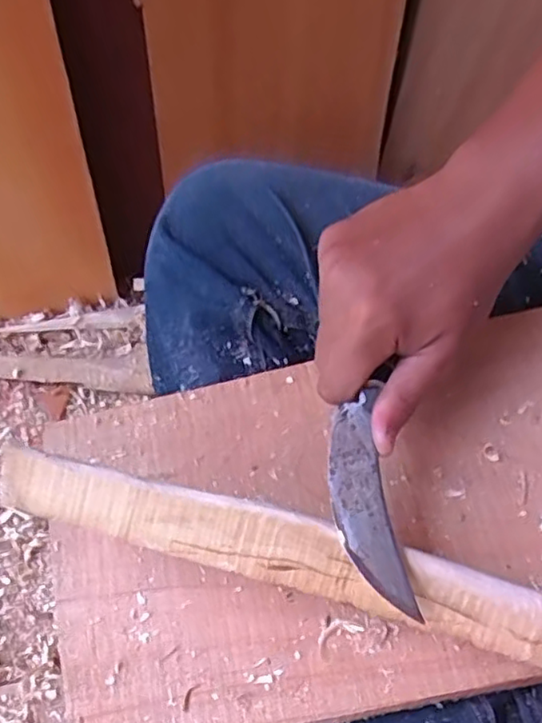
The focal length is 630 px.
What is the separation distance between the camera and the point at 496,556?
30.1 cm

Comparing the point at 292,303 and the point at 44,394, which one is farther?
the point at 44,394

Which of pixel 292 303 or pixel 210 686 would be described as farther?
pixel 292 303

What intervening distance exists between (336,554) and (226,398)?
0.141m

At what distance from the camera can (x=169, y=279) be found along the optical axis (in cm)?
43.0

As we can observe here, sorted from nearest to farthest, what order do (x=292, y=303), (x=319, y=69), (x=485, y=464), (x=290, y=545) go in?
(x=290, y=545) → (x=485, y=464) → (x=292, y=303) → (x=319, y=69)

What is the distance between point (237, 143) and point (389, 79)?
117 millimetres

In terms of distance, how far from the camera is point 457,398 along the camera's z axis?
360mm

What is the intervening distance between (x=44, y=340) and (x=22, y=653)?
0.925 feet

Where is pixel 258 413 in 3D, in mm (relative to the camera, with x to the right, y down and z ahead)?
(-7, 35, 370)

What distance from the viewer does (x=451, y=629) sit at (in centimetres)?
25.6

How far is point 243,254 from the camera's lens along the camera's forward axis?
415mm

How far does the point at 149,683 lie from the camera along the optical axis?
10.84 inches

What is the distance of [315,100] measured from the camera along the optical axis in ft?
1.814

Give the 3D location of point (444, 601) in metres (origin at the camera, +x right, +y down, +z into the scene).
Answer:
(0.076, 0.105, 0.259)

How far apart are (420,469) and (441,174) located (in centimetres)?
13.8

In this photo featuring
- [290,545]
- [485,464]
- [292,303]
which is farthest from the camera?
[292,303]

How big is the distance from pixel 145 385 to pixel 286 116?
0.229 m

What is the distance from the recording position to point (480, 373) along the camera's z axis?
36.8 centimetres

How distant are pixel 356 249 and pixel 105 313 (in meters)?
0.346

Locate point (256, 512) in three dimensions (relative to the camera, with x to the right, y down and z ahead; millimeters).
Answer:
(-6, 67, 267)

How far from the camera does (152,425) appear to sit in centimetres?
37.1
